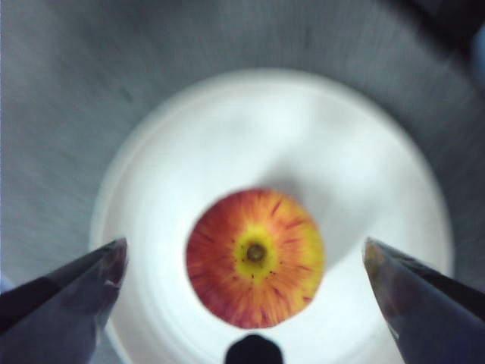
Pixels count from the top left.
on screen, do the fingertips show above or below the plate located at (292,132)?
In the photo, the fingertips are below the plate located at (292,132).
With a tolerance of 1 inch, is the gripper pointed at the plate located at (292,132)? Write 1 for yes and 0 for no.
0
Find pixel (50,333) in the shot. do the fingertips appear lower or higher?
The fingertips are higher in the shot.
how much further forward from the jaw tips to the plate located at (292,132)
Estimated 8.7 centimetres.
